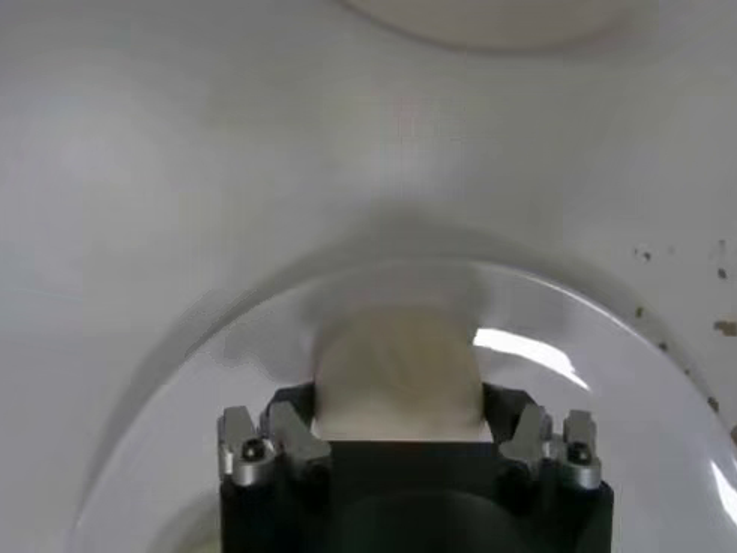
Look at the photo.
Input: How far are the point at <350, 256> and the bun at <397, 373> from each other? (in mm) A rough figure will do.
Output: 67
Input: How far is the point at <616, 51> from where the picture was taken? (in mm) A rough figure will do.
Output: 275
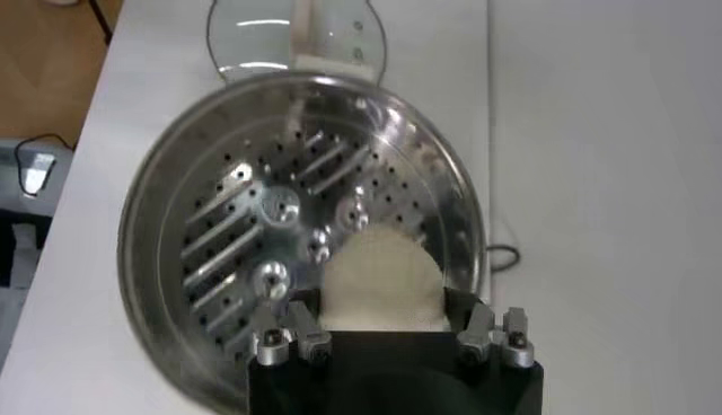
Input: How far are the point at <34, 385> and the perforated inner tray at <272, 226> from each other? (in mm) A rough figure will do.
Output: 335
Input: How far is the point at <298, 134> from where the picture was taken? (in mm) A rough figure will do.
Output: 395
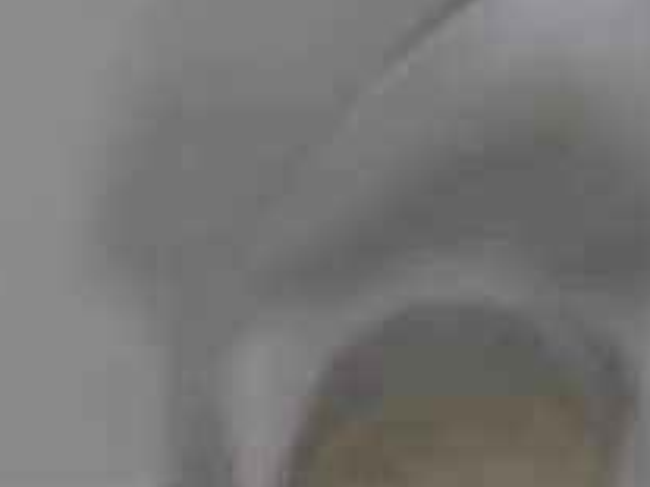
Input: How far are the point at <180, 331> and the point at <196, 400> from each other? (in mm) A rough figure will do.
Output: 18
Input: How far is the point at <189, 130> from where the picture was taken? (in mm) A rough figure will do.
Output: 260
